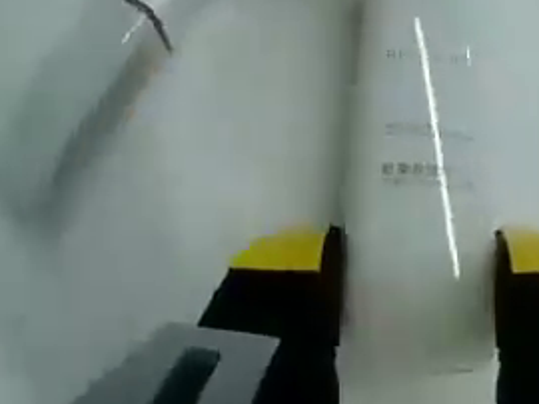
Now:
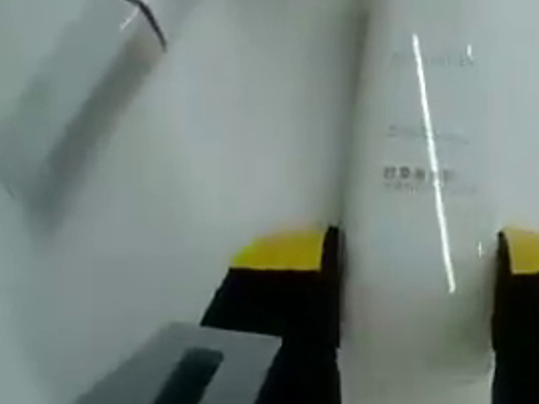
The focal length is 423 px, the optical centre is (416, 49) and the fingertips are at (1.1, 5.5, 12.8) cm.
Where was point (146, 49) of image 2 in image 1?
[151, 56]
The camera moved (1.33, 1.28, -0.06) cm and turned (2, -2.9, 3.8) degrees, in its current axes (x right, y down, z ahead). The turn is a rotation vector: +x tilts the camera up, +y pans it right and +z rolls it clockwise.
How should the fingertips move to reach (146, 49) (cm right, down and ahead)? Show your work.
Match in image 1: (151, 56)
Lens distortion: too large to triangulate
Depth ≈ 13.7 cm
Right of the camera ≈ -10.3 cm
Down from the camera ≈ 0.0 cm
Offset = (right, down, depth) − fingertips = (-10.3, 0.0, 13.7) − (1.1, 5.5, 12.8) = (-11.4, -5.5, 0.9) cm
Between the fingers? no
